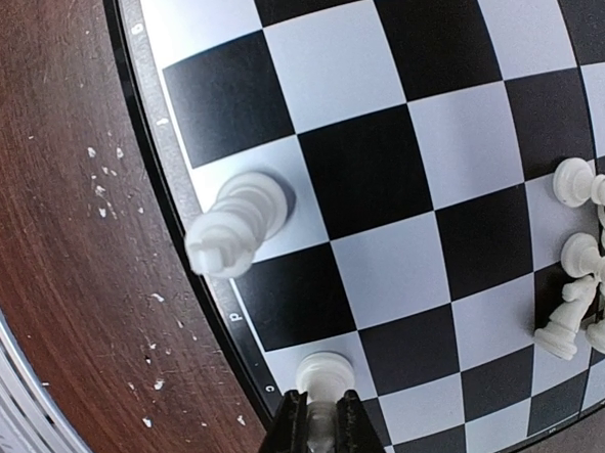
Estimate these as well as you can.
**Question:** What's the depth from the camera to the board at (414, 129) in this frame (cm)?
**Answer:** Looks like 8.9 centimeters.

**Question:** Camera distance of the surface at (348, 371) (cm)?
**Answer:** I'd estimate 10.7 centimeters.

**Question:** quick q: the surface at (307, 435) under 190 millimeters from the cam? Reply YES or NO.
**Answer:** YES

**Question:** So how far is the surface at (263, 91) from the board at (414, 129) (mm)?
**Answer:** About 42 millimeters apart.

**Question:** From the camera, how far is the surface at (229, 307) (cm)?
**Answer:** 10.7 centimeters from the camera.

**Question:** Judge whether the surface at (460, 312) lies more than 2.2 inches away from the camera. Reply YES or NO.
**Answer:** YES

